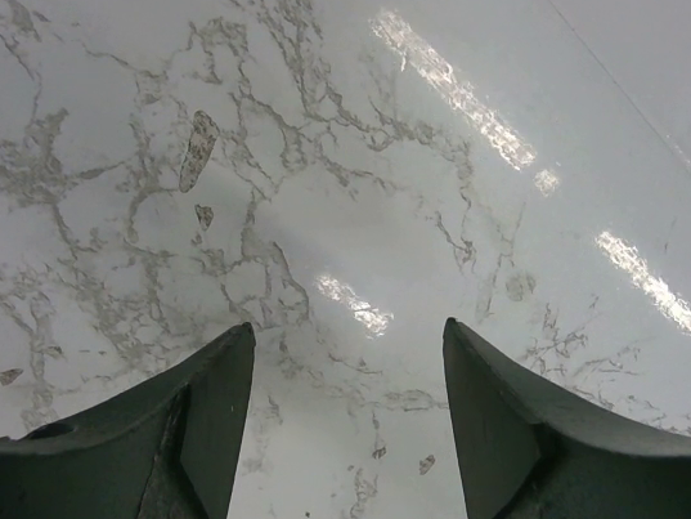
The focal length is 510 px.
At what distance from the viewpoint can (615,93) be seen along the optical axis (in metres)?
0.185

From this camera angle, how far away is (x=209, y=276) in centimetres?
18.1

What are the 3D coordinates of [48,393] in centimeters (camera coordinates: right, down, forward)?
(-11.0, 4.9, 18.5)

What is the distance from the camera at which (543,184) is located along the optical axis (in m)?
0.192

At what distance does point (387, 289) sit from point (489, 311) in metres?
0.046

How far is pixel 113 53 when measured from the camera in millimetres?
152

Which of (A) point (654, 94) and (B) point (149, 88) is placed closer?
(B) point (149, 88)

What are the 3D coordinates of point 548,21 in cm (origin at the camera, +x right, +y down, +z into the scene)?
(6.9, -8.1, 17.2)

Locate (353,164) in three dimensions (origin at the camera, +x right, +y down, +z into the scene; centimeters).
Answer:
(0.3, -3.3, 17.7)

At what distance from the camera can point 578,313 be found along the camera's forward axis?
21.6 centimetres

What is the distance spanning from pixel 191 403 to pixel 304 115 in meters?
0.108

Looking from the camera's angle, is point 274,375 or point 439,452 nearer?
point 274,375

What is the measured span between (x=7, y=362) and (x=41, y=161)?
0.074 metres

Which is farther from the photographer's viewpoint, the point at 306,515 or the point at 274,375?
the point at 306,515

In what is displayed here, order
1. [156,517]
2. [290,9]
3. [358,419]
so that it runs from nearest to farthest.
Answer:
[156,517] → [290,9] → [358,419]

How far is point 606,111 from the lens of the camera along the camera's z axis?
187 millimetres

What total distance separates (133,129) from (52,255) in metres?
0.051

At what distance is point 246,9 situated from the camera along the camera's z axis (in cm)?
15.5

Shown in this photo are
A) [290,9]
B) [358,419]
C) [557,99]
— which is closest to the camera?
[290,9]

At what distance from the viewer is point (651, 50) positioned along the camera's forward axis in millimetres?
182

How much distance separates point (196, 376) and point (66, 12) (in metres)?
0.117

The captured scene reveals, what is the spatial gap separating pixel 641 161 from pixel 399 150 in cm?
9.9

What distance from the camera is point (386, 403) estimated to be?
0.701 feet
